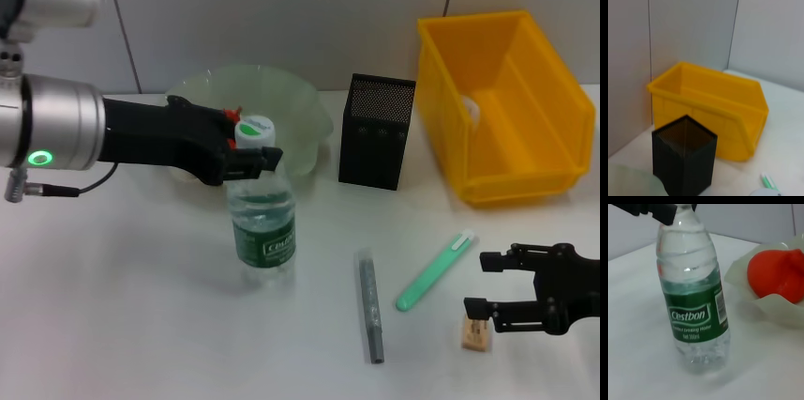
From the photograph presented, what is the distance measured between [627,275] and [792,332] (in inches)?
17.19

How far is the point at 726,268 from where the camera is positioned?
655 mm

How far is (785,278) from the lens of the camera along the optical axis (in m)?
0.461

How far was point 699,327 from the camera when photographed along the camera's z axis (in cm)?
35.0

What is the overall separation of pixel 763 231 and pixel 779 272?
0.867 ft

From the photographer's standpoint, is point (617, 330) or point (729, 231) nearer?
point (617, 330)

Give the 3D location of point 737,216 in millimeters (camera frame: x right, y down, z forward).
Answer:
(69, -186, 756)

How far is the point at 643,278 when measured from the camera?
707mm

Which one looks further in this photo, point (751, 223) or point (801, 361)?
point (751, 223)

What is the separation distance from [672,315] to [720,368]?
90 mm

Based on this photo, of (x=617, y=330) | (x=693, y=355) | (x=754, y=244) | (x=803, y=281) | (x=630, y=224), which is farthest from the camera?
(x=630, y=224)

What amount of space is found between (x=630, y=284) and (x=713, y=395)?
1.314ft

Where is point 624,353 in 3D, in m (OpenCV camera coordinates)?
(-0.112, 0.071, 0.467)

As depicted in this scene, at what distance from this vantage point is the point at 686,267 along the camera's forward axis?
12.85 inches

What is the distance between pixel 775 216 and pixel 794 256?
217 millimetres

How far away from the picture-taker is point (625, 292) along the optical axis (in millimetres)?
665

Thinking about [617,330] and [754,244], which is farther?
[754,244]

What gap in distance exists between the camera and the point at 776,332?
433mm

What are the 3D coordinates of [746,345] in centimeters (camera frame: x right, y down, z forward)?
(4.9, 5.3, 42.3)

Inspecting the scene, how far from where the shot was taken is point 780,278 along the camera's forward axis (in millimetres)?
459

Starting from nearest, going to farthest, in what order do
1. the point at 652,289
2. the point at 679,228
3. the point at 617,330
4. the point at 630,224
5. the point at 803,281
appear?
the point at 679,228, the point at 803,281, the point at 617,330, the point at 652,289, the point at 630,224

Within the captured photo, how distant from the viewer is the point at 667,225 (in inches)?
12.38

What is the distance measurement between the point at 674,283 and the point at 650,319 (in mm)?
220
